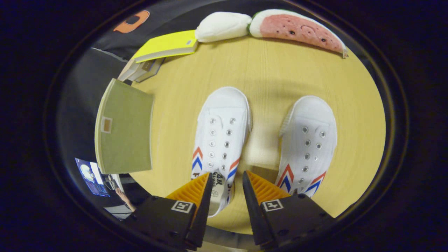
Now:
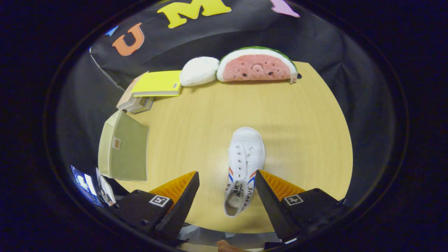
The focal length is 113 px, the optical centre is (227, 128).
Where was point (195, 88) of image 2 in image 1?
[217, 43]
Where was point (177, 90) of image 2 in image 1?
[191, 46]
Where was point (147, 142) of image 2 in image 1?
[151, 116]
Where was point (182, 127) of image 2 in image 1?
[199, 93]
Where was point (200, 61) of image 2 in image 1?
[224, 14]
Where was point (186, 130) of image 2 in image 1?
[206, 97]
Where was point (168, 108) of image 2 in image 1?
[179, 69]
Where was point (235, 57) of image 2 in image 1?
[277, 14]
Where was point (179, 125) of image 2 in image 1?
[194, 89]
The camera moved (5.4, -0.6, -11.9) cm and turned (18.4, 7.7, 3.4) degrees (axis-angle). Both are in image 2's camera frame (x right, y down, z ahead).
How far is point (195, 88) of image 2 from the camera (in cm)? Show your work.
Same point in image 1: (217, 43)
Lens distortion: too large to triangulate
Depth ≈ 44.4 cm
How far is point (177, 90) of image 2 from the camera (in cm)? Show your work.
Same point in image 1: (191, 46)
Lens distortion: too large to triangulate
Depth ≈ 41.6 cm
